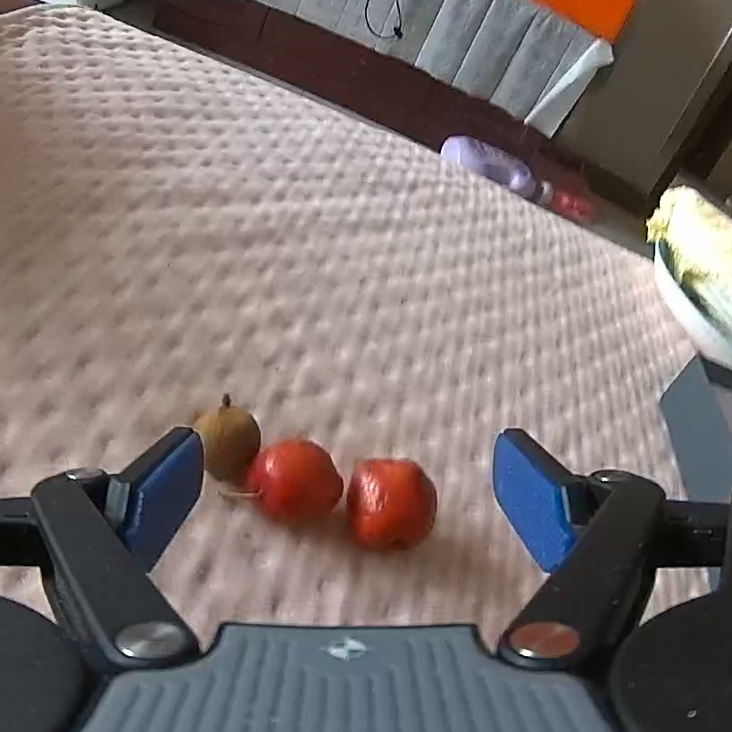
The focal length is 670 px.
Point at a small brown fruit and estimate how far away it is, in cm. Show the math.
Location: (228, 433)
Endpoints: (197, 417), (252, 461)
Apparent span = sqrt((252 - 197)**2 + (461 - 417)**2) = 70 px
True span ~ 2.5 cm
Distance = focal length * true span / apparent span = 670 * 2.5 / 70 = 23.9 cm
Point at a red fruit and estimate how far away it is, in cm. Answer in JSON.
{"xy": [393, 493], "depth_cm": 22.6}
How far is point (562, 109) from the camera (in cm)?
168.2
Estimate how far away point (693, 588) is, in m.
0.27
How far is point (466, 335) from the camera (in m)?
0.37
